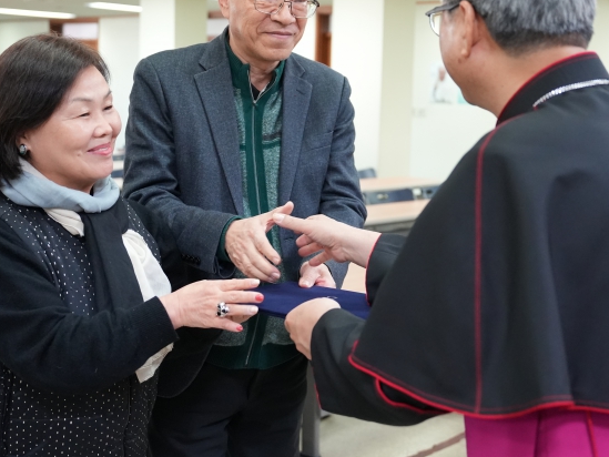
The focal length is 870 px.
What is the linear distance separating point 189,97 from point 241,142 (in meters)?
0.16

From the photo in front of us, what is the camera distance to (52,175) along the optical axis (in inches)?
65.7

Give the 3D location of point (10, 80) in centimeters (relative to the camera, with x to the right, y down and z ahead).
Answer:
(-54, -27, 160)

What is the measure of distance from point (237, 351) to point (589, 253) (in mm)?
1010

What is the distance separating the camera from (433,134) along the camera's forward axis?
13.0m

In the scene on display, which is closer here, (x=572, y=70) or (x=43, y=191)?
(x=572, y=70)

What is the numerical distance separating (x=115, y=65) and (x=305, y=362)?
592 inches

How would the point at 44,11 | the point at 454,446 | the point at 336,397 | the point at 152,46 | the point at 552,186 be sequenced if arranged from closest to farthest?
the point at 552,186
the point at 336,397
the point at 454,446
the point at 152,46
the point at 44,11

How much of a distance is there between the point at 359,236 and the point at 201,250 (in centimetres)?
34

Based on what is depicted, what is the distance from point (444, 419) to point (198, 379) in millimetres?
2990

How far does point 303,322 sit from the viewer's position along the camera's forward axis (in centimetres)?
138

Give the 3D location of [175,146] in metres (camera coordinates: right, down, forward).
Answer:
(-0.29, -0.18, 1.97)

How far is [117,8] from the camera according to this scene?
14.7 m

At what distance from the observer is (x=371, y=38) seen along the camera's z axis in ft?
29.2

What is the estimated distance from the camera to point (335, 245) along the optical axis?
68.5 inches

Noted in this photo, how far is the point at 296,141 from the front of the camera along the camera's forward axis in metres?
2.01

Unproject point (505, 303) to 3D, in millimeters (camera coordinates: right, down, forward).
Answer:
(253, 94, 1098)

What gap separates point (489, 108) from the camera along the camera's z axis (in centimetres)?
128

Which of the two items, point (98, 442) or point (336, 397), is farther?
point (98, 442)

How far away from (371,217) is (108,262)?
3846 millimetres

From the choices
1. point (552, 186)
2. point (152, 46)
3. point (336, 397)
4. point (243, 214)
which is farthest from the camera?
point (152, 46)

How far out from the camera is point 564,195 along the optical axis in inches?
42.6

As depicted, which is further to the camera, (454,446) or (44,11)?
(44,11)
